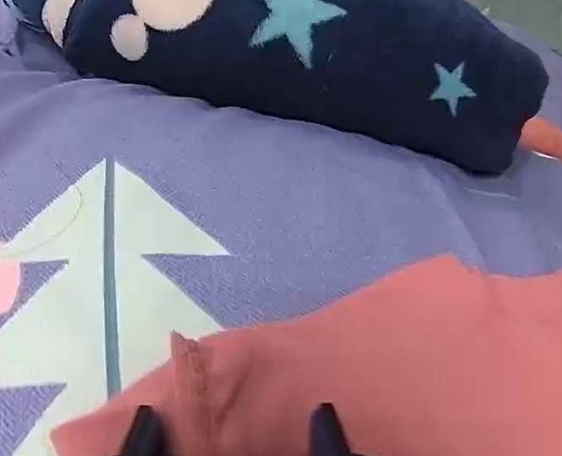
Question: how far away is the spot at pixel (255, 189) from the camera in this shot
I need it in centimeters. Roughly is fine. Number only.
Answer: 23

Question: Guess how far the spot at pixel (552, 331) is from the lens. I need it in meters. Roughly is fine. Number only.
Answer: 0.20

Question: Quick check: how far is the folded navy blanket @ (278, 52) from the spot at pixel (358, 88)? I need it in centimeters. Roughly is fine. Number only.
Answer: 5

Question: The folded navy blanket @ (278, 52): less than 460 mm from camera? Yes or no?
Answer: Yes.

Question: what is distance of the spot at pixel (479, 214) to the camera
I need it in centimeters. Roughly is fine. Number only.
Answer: 26

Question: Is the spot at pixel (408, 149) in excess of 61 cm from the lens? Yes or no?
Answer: No.

